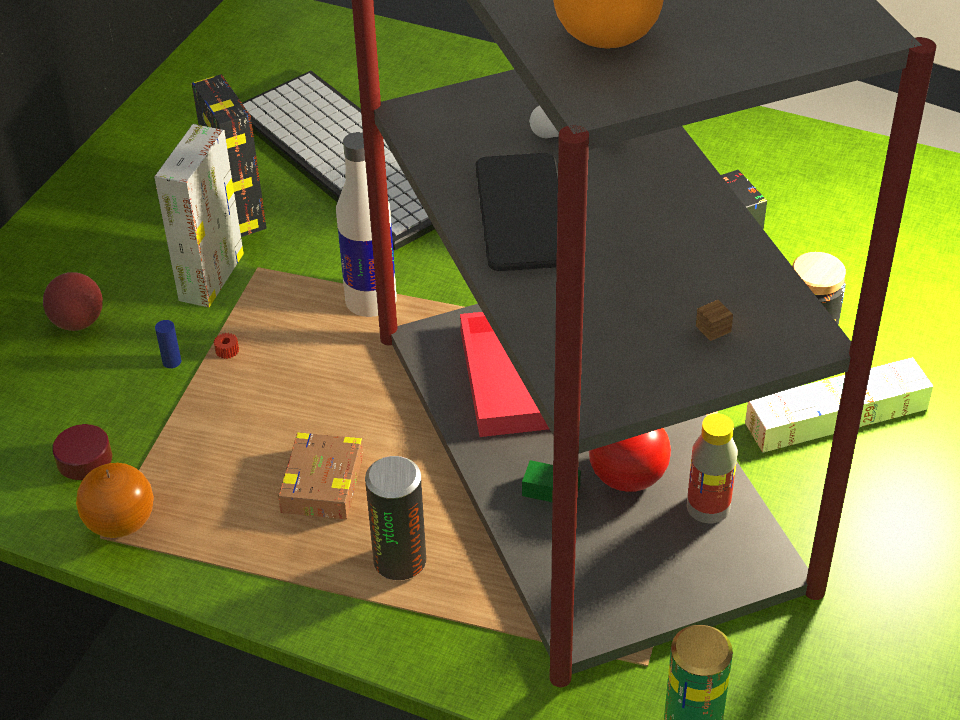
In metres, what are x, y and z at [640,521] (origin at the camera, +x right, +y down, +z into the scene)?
(0.162, 0.163, 1.710)

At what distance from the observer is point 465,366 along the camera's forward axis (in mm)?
1872

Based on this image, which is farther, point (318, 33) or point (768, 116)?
point (318, 33)

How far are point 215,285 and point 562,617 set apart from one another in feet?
2.230

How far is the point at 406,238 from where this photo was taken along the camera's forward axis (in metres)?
2.039

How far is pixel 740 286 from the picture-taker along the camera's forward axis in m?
1.496

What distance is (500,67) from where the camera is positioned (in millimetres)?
2304

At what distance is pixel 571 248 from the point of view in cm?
120.7

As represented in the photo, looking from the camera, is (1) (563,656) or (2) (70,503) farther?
(2) (70,503)

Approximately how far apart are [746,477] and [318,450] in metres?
0.445

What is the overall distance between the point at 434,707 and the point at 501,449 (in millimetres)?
312

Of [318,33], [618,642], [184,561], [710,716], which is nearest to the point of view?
[710,716]

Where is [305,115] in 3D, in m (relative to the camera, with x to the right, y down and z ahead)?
(-0.227, -0.318, 2.209)

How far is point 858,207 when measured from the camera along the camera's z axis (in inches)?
81.93

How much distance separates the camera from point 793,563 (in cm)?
166.9

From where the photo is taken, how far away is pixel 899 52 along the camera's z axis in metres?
1.211

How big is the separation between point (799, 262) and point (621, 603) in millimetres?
426
